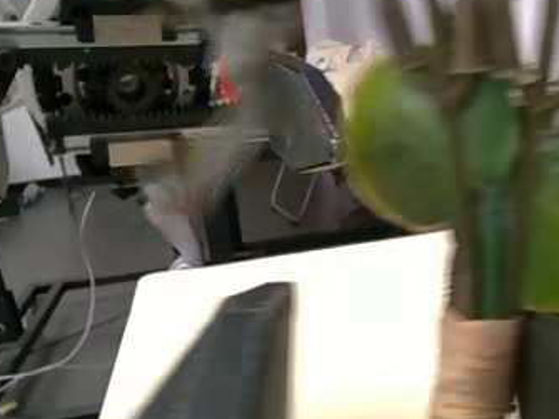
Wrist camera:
Which has the lower depth value, the spot at pixel (x=476, y=156) or the spot at pixel (x=157, y=162)?
the spot at pixel (x=476, y=156)
Please tell me whether the spot at pixel (x=176, y=146) or the spot at pixel (x=424, y=204) is farther from the camera.
the spot at pixel (x=176, y=146)
Distance of the spot at pixel (x=64, y=17) relative to the spot at pixel (x=176, y=146)? In mm, please.
about 48 millimeters
How far apart are the spot at pixel (x=433, y=112) and the spot at pixel (x=254, y=401) in real space, point to point? In mm, please.
about 42 millimeters
How far into the scene is the spot at pixel (x=433, y=112), counting from the camera? In mm, please.
about 83 millimeters
How far off is the spot at pixel (x=254, y=401) from whoever took this picture? In mm, please.
about 67 millimeters
